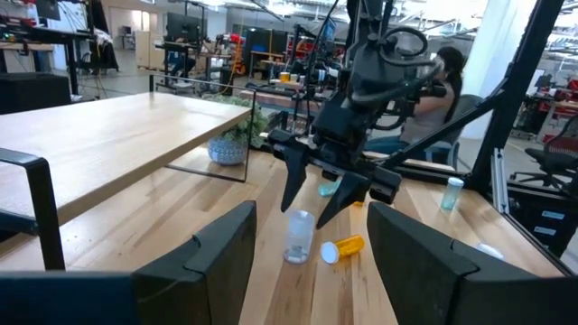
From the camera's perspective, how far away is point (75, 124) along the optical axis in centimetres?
31.1

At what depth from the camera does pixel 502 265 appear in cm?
6.3

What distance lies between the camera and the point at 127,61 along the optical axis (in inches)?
160.96

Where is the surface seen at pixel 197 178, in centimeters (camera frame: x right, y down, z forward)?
(-18.2, 2.6, 57.0)

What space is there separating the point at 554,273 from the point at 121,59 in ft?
15.91

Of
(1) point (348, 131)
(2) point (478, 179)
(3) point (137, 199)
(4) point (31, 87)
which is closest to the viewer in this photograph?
(1) point (348, 131)

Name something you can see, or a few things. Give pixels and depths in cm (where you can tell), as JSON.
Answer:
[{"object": "cap", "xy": [308, 210]}, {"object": "orange bottle", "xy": [341, 247], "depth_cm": 39.3}]

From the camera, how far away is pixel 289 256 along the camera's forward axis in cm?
37.5

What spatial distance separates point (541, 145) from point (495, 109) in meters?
4.41

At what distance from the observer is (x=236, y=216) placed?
0.09 m

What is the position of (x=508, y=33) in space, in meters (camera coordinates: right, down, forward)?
(2.313, -1.392, 3.072)

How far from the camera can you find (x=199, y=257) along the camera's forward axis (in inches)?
2.50

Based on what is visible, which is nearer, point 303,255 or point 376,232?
point 376,232

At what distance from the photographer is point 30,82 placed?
2223 mm

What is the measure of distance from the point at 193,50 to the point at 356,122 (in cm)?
426.1

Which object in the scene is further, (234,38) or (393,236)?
(234,38)

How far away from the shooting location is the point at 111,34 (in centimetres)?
395.0

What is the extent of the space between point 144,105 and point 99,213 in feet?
0.56
